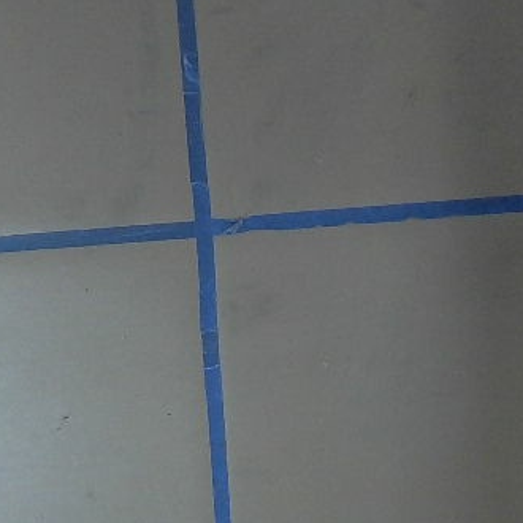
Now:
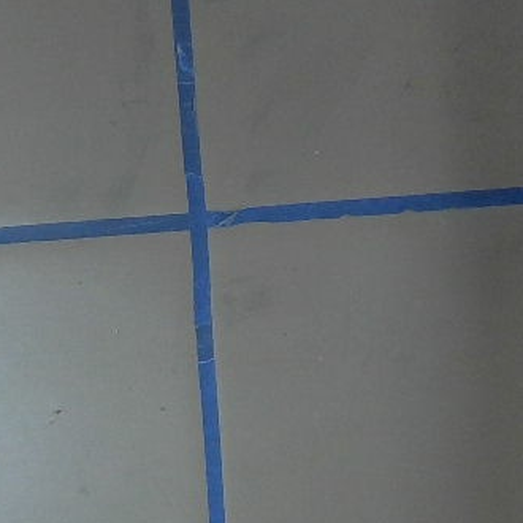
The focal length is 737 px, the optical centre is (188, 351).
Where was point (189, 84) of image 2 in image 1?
[195, 94]
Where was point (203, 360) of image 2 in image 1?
[209, 366]
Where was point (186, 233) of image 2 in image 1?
[192, 241]
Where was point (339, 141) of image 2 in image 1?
[343, 150]
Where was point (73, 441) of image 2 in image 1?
[80, 446]
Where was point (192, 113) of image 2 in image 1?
[198, 122]
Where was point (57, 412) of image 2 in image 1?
[65, 418]
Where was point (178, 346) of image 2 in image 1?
[184, 352]
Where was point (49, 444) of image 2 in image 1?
[57, 450]
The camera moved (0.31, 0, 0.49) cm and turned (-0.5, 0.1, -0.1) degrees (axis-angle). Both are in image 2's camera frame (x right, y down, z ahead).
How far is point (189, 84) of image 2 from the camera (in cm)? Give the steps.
Match in image 1: (195, 94)
Lens distortion: small
Corrected for the turn = (195, 94) rotated by (0.5, -0.1, 0.1) degrees = (194, 87)
Shift in x = 194 - 189 = 5 px, too small to triangulate
Depth by eye ≈ 42.0 cm
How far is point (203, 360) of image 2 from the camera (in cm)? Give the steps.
Match in image 1: (209, 366)
Lens distortion: small
Corrected for the turn = (209, 366) rotated by (0.5, -0.1, 0.1) degrees = (208, 360)
Shift in x = 208 - 203 = 5 px, too small to triangulate
Depth by eye ≈ 45.1 cm
